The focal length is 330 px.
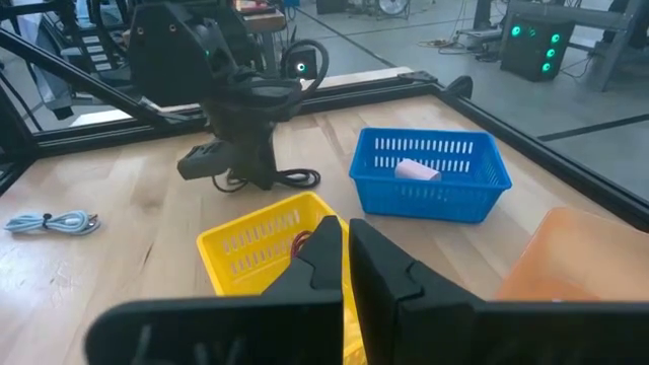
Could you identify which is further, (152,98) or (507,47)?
(507,47)

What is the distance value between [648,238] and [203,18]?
0.388 metres

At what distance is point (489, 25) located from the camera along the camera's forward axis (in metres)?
3.718

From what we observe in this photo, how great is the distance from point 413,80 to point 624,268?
499 mm

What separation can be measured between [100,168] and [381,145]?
42.0cm

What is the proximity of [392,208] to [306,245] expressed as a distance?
28.3 cm

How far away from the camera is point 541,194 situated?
1.225 feet

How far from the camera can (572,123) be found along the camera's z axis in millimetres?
2298

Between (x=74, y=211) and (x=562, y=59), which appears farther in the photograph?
(x=562, y=59)

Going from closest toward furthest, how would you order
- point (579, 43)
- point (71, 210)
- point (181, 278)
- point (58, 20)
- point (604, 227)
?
point (604, 227)
point (181, 278)
point (71, 210)
point (58, 20)
point (579, 43)

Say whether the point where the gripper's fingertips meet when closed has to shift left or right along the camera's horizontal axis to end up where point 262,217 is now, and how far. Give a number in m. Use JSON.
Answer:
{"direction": "left", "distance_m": 0.065}

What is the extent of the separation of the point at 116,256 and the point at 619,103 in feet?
10.965

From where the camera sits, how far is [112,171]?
1.590 feet

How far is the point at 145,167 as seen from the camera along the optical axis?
48.9 centimetres

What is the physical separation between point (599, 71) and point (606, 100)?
46.5 centimetres

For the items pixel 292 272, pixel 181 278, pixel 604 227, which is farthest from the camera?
pixel 181 278

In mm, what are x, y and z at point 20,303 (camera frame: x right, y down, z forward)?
(-277, 111, 299)

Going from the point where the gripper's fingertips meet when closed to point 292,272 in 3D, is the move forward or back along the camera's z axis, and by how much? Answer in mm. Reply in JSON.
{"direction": "back", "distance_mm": 41}

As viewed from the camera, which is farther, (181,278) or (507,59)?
(507,59)

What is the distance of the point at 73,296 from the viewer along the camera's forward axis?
30.2cm

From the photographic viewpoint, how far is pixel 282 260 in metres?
0.311

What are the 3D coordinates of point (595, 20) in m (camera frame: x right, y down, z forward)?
(2.218, -1.312, 2.656)

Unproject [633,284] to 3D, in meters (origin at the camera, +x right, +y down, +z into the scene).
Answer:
(0.236, 0.078, 0.249)

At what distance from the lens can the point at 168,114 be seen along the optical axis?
576 millimetres

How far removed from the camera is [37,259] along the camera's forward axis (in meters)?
0.346

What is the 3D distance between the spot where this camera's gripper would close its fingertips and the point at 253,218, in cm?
19.7

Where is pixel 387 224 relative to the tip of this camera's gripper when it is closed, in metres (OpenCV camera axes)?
(0.058, 0.027, 0.243)
